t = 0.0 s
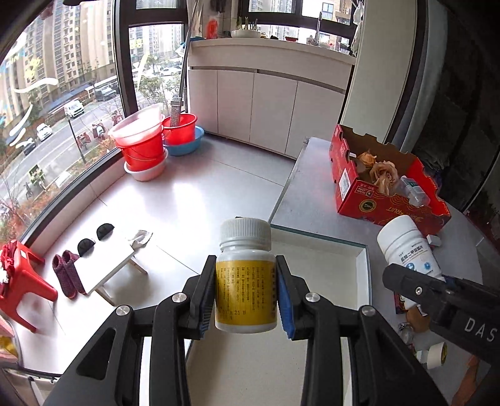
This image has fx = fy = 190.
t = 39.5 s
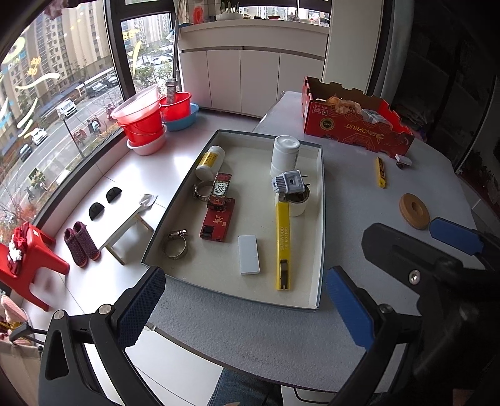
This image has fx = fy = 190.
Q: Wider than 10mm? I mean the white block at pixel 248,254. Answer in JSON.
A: {"answer": true}
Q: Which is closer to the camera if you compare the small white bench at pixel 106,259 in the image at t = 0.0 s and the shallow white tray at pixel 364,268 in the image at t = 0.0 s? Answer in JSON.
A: {"answer": "shallow white tray"}
